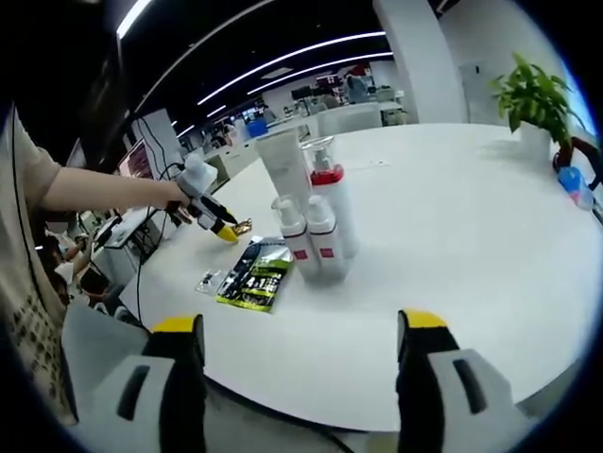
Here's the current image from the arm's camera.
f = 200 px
If I'm looking through this camera, how far away is the red collar?

roughly 0.226 meters

depth of the surface at column 401, row 275

roughly 0.227 meters

which one closer to camera, the surface at column 236, row 135 or the tall white tube seen at column 285, row 165?

the tall white tube seen at column 285, row 165

